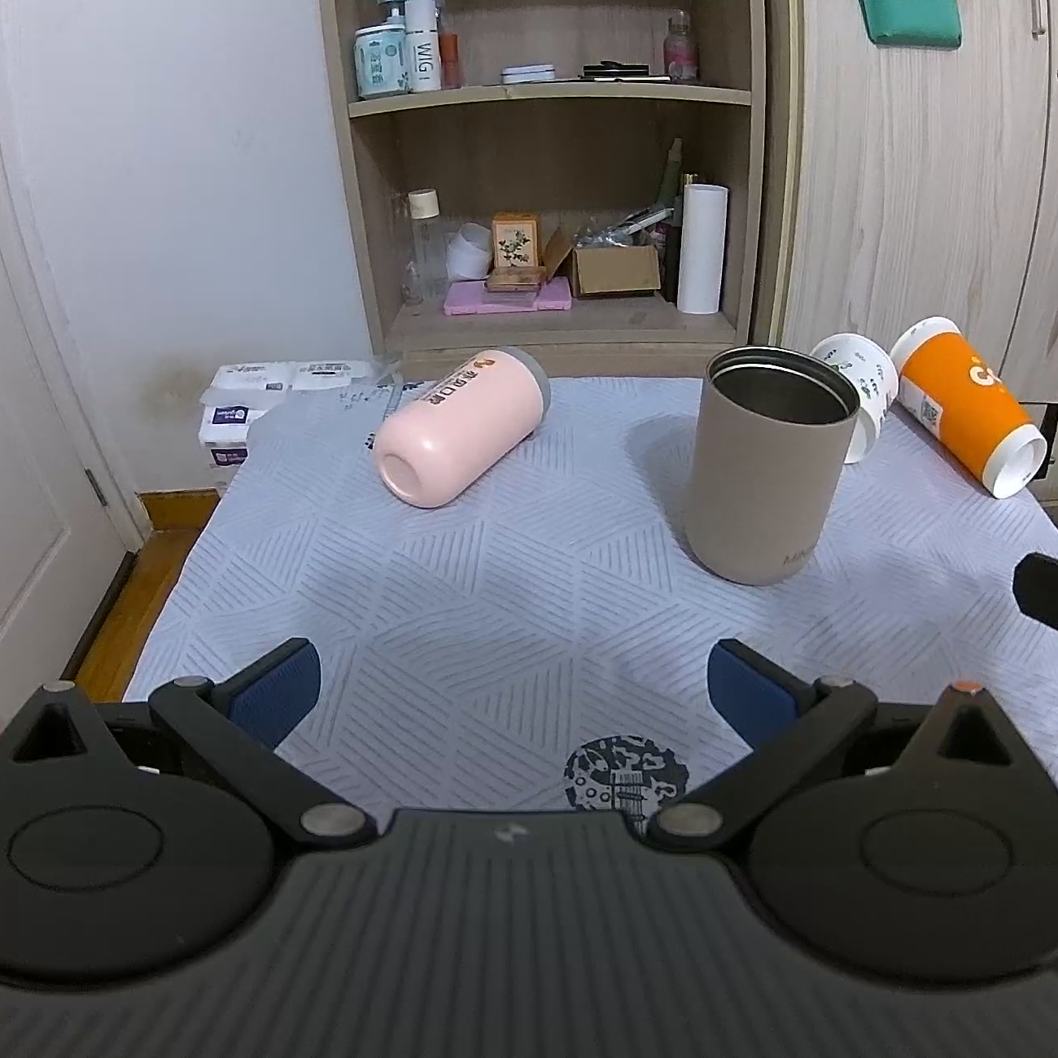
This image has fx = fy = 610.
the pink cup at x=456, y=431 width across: 5.8 cm
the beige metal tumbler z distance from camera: 24.7 cm
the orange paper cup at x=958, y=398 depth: 34.2 cm
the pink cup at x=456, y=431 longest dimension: 12.1 cm
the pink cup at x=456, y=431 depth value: 33.4 cm
